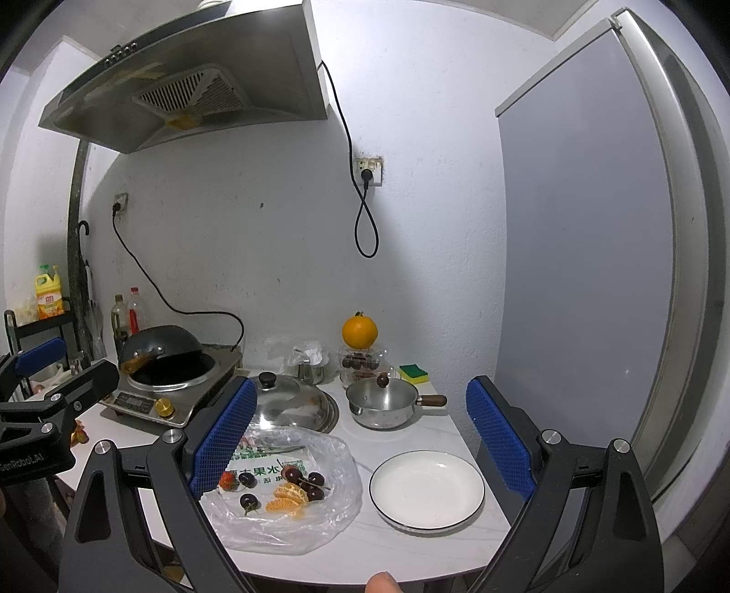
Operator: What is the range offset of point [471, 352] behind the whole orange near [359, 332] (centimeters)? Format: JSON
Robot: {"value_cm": 17.9}
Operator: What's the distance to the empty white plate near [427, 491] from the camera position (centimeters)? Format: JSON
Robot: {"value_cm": 37.0}
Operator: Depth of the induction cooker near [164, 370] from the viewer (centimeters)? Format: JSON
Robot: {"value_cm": 58.4}
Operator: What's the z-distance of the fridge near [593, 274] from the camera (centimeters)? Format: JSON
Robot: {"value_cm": 34.6}
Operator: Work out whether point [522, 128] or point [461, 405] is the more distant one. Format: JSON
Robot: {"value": "point [461, 405]"}
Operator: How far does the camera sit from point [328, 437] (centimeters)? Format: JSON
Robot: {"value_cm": 45.8}
